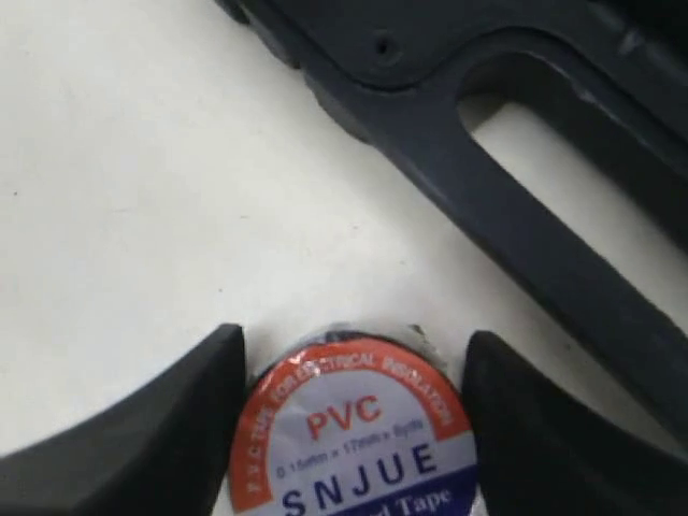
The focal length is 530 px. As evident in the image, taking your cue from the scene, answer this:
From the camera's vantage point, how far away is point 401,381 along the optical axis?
0.326 ft

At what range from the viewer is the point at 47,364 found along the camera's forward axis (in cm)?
12.2

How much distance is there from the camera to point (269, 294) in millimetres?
124

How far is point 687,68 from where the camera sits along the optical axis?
0.107 m

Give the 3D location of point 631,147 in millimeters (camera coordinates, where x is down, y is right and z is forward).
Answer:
(-17, 55, 103)

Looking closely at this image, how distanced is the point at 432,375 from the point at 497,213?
0.106 feet

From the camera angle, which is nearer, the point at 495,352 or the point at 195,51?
the point at 495,352

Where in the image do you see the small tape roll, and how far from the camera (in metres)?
(354, 429), 0.099 metres

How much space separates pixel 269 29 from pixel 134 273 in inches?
2.52

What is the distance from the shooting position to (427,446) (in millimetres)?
98

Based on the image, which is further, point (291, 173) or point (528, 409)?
point (291, 173)

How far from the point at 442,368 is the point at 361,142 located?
5.9cm

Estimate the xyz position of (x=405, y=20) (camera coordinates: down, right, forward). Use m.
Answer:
(-0.041, 0.012, 0.102)

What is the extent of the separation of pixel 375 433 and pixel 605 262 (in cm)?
5.1

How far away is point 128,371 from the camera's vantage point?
0.398ft

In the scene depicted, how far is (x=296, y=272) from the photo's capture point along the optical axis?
0.124 meters

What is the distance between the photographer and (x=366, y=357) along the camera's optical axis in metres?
0.099
